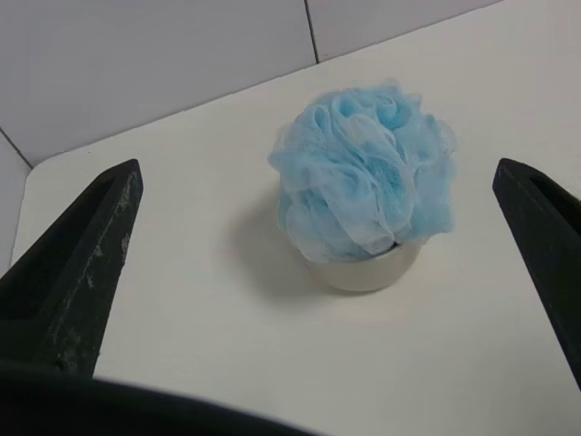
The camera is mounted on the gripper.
The pouf at x=364, y=170 has a width of 118 mm.
The pouf at x=364, y=170 sits 306 mm from the camera.
